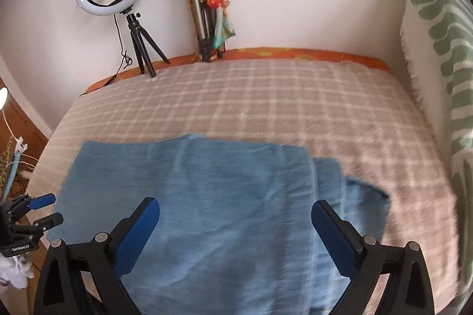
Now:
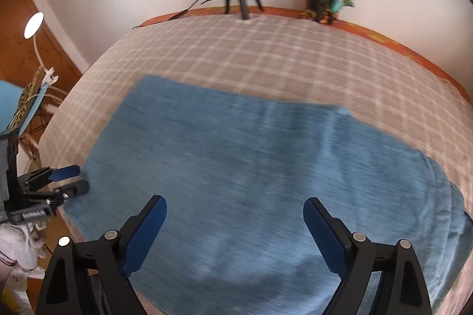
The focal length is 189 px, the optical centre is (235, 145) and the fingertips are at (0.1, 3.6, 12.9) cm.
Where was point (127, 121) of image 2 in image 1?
[78, 175]
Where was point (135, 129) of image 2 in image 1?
[83, 179]
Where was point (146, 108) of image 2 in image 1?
[87, 164]
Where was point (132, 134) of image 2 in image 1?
[82, 183]
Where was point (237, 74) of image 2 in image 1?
[140, 128]
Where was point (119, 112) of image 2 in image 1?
[73, 169]
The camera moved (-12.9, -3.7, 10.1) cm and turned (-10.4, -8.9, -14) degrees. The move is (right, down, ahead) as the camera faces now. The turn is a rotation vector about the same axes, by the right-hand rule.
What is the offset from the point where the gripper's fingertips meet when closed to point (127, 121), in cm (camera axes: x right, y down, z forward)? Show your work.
Match in image 1: (78, 175)
Lens distortion: significant, but it mostly cancels in the depth
Without the rotation = (78, 175) rotated by (10.4, 8.9, 14) degrees = (123, 108)
Shift in y = 108 - 121 = -13 px
Pixels from centre = 108 - 145 = -37 px
Depth = (focal length * move down - pixels from centre * move ahead) / shift = (189 * (-3.7) - (-37) * 10.1) / (-13) = (-699.3 - (-373.7)) / (-13) = -325.6 / (-13) = 25.0 cm
Right of the camera ~ -16.5 cm
Down from the camera ~ -3.6 cm
Offset = (right, down, depth) - fingertips = (-16.5, -3.6, 25.0) - (0.1, 3.6, 12.9) = (-16.6, -7.2, 12.1) cm
If I closed now, would that point be between the fingertips? no
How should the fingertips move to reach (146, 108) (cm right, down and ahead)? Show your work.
Match in image 1: (87, 164)
Lens distortion: too large to triangulate
Depth ~ 24.9 cm
Right of the camera ~ -13.0 cm
Down from the camera ~ -5.4 cm
Offset = (right, down, depth) - fingertips = (-13.0, -5.4, 24.9) - (0.1, 3.6, 12.9) = (-13.1, -9.0, 12.0) cm
If I closed now, would that point be between the fingertips? no
